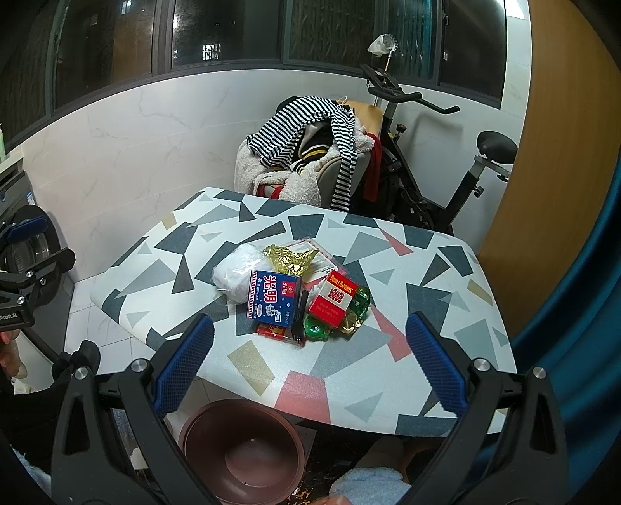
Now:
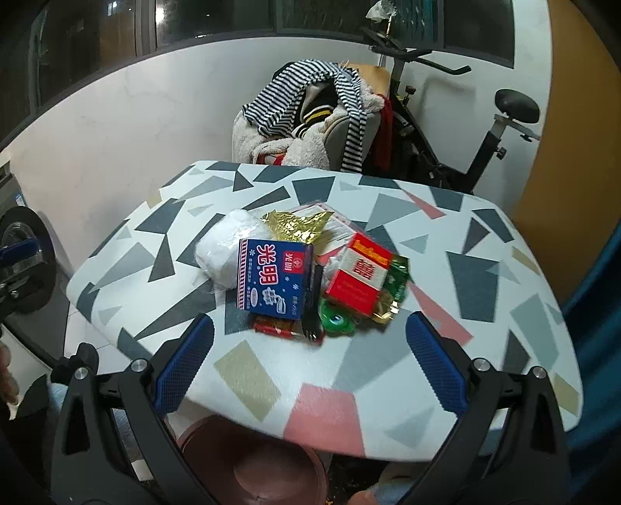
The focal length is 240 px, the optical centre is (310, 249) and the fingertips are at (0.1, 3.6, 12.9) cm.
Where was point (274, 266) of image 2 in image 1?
[275, 290]
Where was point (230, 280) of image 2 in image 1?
[241, 297]
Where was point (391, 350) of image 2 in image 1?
[353, 352]
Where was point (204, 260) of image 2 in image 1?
[221, 282]
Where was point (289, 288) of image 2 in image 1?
[284, 305]
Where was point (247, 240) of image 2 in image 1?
[256, 271]
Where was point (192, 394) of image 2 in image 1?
[210, 377]
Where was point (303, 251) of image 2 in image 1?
[295, 281]
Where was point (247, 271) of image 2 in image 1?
[255, 292]
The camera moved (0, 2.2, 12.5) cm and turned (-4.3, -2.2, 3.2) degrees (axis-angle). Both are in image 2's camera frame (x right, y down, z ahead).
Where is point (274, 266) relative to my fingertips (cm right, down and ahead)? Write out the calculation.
In image 1: (275, 290)
Lens distortion: small
Without the rotation = (275, 290) rotated by (4.3, 2.2, -3.2) degrees = (286, 273)
Shift in x = 286 - 274 = 12 px
Pixels from centre = 286 - 310 = -24 px
Depth = (focal length × move right - pixels from centre × move ahead) / shift = (240 × 0 - (-24) × 12.5) / 12 = (0 - (-300)) / 12 = 300 / 12 = 25.0 cm
Right of the camera = (x - centre x) × depth / focal length = (274 - 310) × 25.0 / 240 = -3.8 cm
Down from the camera = (y - centre y) × depth / focal length = (266 - 249) × 25.0 / 240 = 1.8 cm
From the fingertips = (right, down, depth) - fingertips = (-3.8, 1.8, 25.0) - (0.1, 3.6, 12.9) = (-3.9, -1.8, 12.1) cm
Between the fingers? no
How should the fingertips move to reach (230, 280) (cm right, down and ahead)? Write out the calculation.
In image 1: (241, 297)
Lens distortion: small
Without the rotation = (241, 297) rotated by (4.3, 2.2, -3.2) degrees = (254, 282)
Shift in x = 254 - 230 = 24 px
Pixels from centre = 254 - 310 = -56 px
Depth = (focal length × move right - pixels from centre × move ahead) / shift = (240 × 0 - (-56) × 12.5) / 24 = (0 - (-700)) / 24 = 700 / 24 = 29.2 cm
Right of the camera ≈ -10.2 cm
Down from the camera ≈ 4.0 cm
From the fingertips = (right, down, depth) - fingertips = (-10.2, 4.0, 29.2) - (0.1, 3.6, 12.9) = (-10.3, 0.4, 16.3) cm
Between the fingers? no
